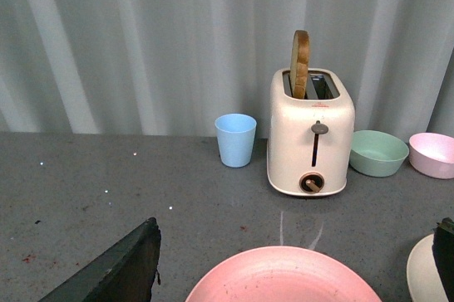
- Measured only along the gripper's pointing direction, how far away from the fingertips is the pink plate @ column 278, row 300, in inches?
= 7.2
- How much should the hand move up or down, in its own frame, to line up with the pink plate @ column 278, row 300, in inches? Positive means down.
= 10.9
